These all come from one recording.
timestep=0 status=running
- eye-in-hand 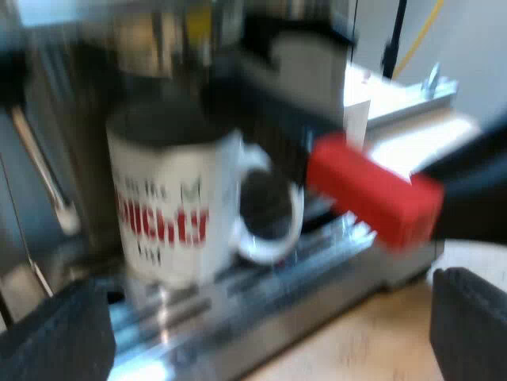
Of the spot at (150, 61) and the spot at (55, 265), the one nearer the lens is the spot at (150, 61).
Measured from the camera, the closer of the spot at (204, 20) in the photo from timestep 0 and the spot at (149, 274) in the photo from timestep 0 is the spot at (204, 20) in the photo from timestep 0.
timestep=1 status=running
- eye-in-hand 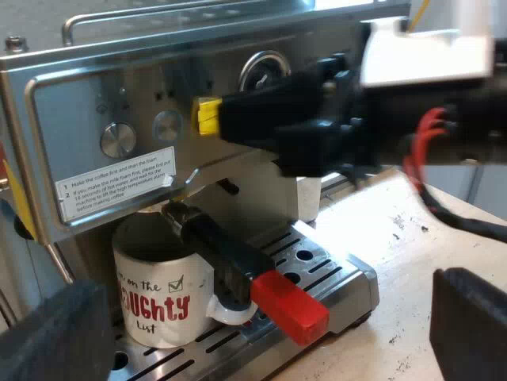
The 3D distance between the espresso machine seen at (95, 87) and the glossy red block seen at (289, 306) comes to 15.1 centimetres.
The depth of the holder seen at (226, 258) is 29.6 centimetres.
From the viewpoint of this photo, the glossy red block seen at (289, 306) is 26.5 centimetres away.
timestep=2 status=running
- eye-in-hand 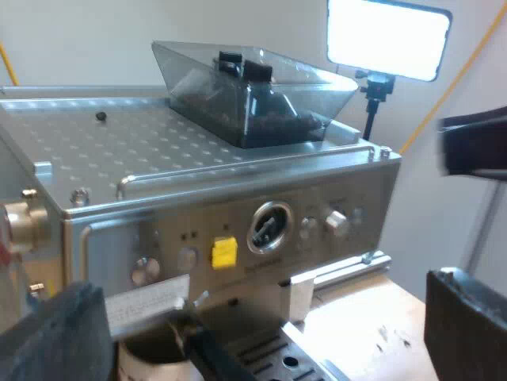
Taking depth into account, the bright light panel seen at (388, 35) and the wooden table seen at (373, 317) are 59.8 centimetres apart.
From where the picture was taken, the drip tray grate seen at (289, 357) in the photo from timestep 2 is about 56.3 centimetres away.
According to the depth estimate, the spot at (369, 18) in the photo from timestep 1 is 35.1 centimetres from the camera.
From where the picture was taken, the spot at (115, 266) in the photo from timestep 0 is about 32.0 centimetres away.
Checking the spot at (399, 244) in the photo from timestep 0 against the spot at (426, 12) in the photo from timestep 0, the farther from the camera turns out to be the spot at (426, 12) in the photo from timestep 0.
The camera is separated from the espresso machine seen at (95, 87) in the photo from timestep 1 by 23.5 centimetres.
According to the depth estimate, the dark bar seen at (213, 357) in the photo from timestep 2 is 35.1 centimetres from the camera.
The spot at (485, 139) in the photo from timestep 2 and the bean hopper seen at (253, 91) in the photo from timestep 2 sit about 20.0 centimetres from each other.
